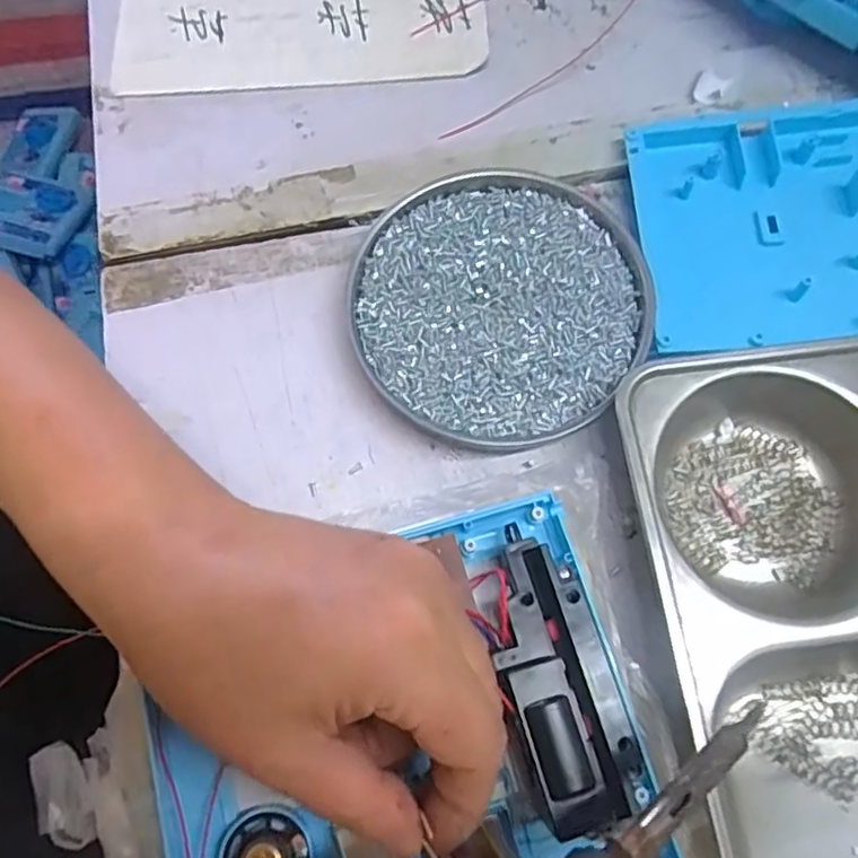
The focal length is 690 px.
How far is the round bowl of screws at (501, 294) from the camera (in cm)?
32.3
